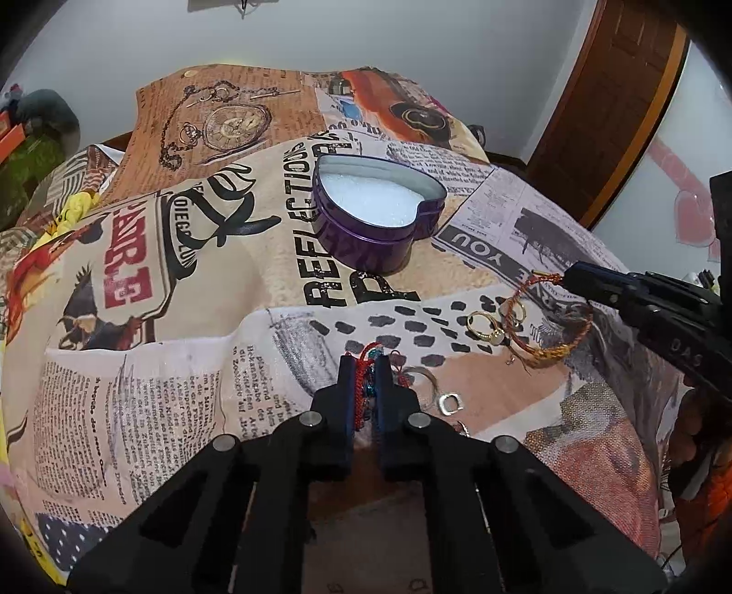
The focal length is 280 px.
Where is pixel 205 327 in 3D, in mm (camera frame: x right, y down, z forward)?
(-88, 18, 135)

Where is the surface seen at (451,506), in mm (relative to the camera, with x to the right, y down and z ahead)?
(19, 47, 47)

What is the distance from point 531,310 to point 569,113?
2.07 metres

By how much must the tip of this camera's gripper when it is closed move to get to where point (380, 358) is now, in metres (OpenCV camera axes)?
(0.006, -0.008, -0.017)

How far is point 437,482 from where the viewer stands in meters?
0.05

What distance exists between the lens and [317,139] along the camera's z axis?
26.4 centimetres

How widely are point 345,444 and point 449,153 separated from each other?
1.130ft

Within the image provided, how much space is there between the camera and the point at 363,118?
49.6 centimetres

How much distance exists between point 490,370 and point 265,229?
6.26 inches

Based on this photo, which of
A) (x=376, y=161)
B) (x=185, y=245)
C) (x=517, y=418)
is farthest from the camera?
(x=376, y=161)

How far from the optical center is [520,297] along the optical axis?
177 millimetres

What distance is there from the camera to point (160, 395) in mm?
103

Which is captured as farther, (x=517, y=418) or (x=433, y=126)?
(x=433, y=126)

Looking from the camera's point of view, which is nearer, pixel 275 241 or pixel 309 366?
pixel 309 366

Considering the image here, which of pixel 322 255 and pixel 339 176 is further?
pixel 339 176

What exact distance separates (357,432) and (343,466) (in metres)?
0.03

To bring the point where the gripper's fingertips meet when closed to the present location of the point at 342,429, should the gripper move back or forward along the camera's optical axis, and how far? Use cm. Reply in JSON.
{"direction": "back", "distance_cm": 5.3}

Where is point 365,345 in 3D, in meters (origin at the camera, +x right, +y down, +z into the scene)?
(0.000, 0.025, 0.134)

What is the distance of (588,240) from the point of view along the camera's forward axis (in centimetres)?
24.7

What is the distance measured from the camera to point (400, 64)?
1075mm

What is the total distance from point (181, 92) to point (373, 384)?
604 mm

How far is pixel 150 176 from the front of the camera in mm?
327

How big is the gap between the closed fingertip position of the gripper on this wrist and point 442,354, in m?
0.04

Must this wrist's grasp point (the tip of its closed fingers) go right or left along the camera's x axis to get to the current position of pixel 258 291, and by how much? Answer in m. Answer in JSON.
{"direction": "left", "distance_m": 0.056}

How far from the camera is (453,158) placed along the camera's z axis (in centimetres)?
29.9

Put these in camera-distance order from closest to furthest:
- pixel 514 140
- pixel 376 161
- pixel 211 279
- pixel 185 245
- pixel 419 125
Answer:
pixel 211 279
pixel 185 245
pixel 376 161
pixel 419 125
pixel 514 140

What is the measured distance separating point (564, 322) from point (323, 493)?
0.602 feet
